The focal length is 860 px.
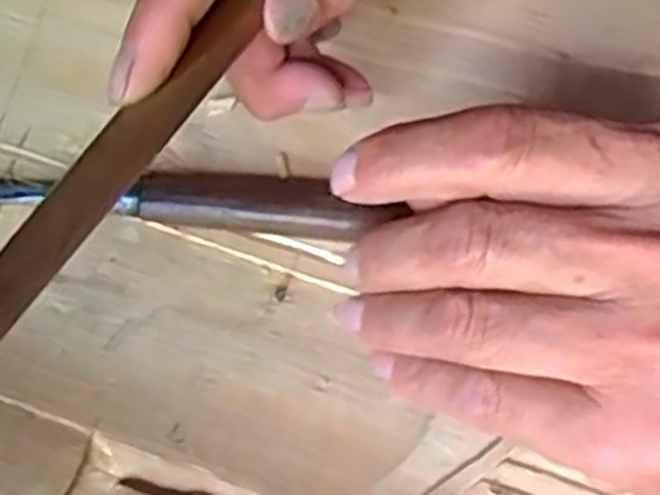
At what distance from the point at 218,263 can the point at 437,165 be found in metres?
0.11

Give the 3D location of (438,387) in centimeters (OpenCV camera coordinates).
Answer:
(2.9, 3.8, 23.0)

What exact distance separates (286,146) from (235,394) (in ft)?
0.31

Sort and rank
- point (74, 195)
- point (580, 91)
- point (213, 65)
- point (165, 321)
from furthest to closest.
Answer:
point (580, 91), point (165, 321), point (213, 65), point (74, 195)

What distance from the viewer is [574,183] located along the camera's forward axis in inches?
8.05

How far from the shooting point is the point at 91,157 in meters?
0.21

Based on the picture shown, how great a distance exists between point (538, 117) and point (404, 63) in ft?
0.40

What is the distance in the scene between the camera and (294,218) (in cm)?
28.8

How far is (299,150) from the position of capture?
313 millimetres

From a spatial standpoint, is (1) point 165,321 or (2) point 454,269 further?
(1) point 165,321

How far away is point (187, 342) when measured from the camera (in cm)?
27.8

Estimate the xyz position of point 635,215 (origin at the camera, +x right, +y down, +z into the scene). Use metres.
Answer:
(0.069, -0.007, 0.202)

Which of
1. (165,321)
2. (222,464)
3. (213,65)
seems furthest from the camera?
(165,321)

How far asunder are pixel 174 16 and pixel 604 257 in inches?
4.55

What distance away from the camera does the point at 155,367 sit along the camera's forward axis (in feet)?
0.89

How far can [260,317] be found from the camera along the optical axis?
0.28 m

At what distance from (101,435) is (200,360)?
0.131ft

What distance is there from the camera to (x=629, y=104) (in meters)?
0.32

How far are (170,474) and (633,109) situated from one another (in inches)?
8.12

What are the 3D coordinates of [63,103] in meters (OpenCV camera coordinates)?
(-0.099, -0.053, 0.314)

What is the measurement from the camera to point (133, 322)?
0.916 feet

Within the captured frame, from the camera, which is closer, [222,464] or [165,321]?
[222,464]

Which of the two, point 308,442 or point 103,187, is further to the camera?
point 308,442
